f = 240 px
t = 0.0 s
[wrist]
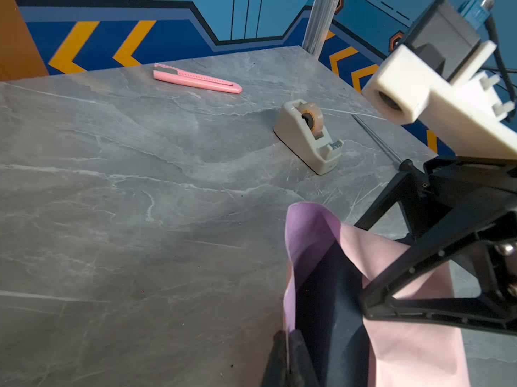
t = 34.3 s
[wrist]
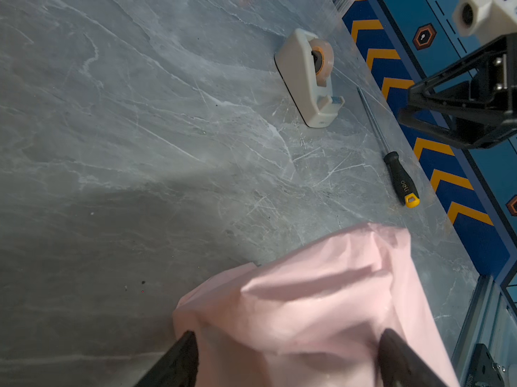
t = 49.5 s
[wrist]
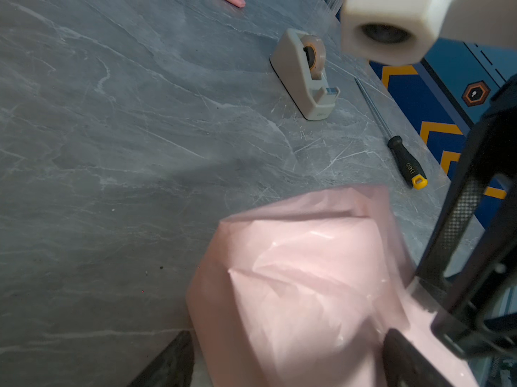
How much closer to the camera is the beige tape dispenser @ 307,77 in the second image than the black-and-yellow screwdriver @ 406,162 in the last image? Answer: 9 cm
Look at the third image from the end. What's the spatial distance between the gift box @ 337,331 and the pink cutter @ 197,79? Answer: 42 cm
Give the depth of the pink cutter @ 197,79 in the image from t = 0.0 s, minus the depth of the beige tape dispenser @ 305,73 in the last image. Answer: 7 cm
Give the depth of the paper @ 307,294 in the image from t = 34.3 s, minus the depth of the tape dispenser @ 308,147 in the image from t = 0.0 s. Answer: -29 cm
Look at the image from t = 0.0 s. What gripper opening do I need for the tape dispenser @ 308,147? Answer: 6 cm
